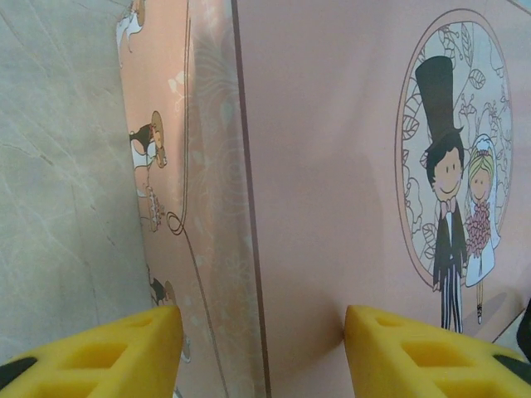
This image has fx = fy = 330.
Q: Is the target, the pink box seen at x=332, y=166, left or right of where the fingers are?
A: Looks like right.
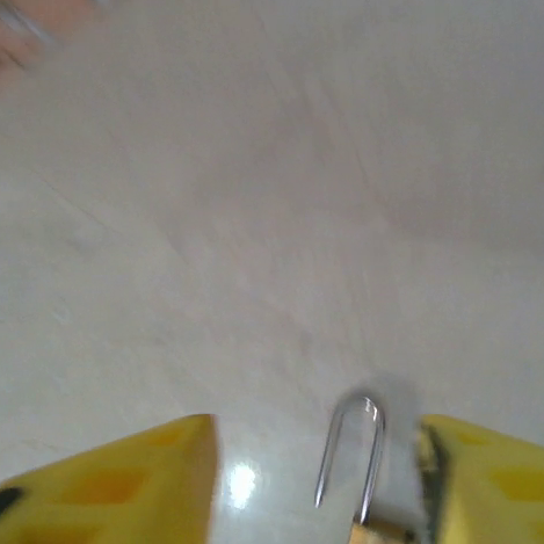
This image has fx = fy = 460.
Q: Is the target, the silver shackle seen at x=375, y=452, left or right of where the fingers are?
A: Looks like right.
